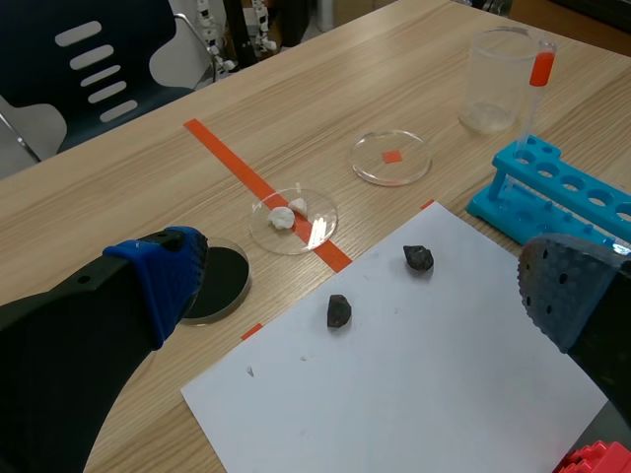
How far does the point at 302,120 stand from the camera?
19.87 inches

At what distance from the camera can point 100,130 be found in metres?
1.036

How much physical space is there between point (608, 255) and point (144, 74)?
1226 mm

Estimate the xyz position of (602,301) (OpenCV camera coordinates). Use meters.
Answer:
(0.060, 0.012, 0.081)

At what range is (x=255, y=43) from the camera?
1952mm

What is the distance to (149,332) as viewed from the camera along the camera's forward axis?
0.092 meters

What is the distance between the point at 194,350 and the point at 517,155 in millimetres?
321

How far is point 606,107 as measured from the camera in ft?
1.570

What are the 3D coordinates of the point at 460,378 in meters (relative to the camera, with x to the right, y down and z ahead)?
(0.107, 0.102, 0.290)

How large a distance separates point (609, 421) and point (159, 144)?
0.531m

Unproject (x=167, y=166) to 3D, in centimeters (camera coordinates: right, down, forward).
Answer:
(-18.4, -9.4, 46.7)

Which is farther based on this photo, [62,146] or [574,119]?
[62,146]

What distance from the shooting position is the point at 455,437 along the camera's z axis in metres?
0.267

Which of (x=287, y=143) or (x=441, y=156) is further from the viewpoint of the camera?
(x=287, y=143)

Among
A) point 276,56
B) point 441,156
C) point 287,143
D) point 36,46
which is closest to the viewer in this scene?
point 441,156

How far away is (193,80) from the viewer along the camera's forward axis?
75.64 inches

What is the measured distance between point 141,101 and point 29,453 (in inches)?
47.93

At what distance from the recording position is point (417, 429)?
27.1 cm

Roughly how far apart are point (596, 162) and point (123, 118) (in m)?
1.101

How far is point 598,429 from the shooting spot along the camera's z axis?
264 mm

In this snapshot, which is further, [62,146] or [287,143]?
[62,146]

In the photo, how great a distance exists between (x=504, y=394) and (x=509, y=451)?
38 millimetres

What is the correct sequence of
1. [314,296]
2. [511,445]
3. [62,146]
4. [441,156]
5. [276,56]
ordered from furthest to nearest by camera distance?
[62,146] → [276,56] → [441,156] → [314,296] → [511,445]
